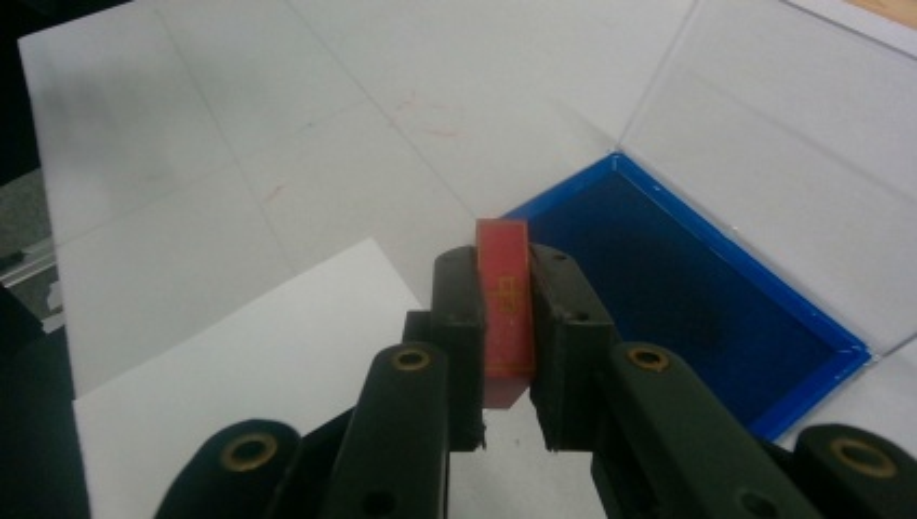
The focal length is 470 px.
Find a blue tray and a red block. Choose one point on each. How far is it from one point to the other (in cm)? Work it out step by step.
Blue tray: pixel (695, 299), depth ~ 18.9 cm
Red block: pixel (504, 277), depth ~ 9.6 cm
Offset across the image ~ 8.7 cm
Depth offset = 18.9 - 9.6 = 9.3 cm
Straight-line distance = sqrt(offset across the image**2 + depth offset**2) = sqrt(8.7**2 + 9.3**2) = 12.7 cm
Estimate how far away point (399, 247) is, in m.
0.235
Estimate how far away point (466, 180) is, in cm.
25.6
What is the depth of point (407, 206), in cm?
25.0
